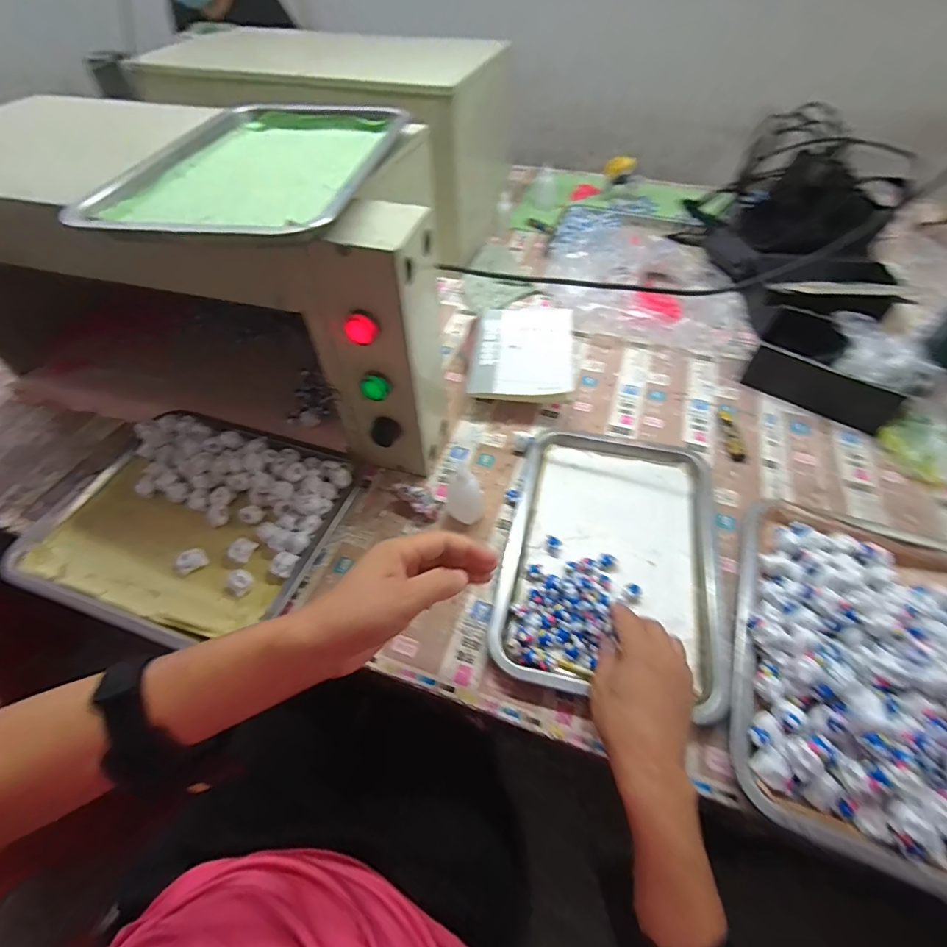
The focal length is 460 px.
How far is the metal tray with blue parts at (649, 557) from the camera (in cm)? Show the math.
Endpoints: (585, 434), (585, 696)
Actual size: about 28.2 cm
Size in the image = 696 - 434 = 262 px
Distance = focal length * actual size / size in the image = 460 * 28.2 / 262 = 49.5 cm
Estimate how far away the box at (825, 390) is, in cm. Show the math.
Endpoints: (760, 341), (906, 401)
Actual size: about 21.5 cm
Size in the image = sqrt((906 - 760)^2 + (401 - 341)^2) = 158 px
Distance = focal length * actual size / size in the image = 460 * 21.5 / 158 = 62.6 cm
